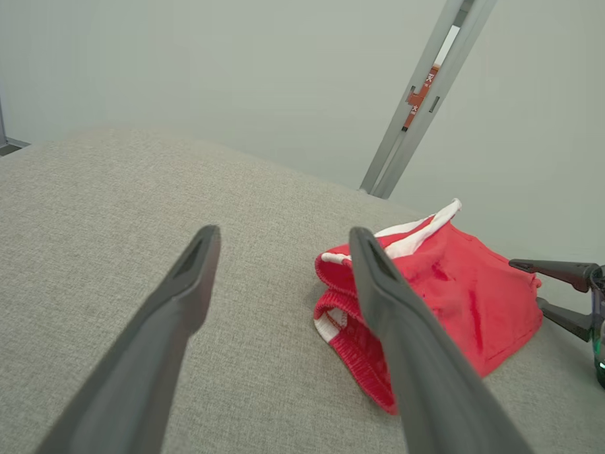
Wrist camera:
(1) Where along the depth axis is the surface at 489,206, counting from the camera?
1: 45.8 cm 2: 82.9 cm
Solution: 2
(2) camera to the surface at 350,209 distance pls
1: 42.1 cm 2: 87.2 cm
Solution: 1
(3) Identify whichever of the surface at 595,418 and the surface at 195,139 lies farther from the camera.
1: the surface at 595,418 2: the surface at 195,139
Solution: 2
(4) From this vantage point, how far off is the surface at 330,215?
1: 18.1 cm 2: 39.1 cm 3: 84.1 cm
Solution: 2
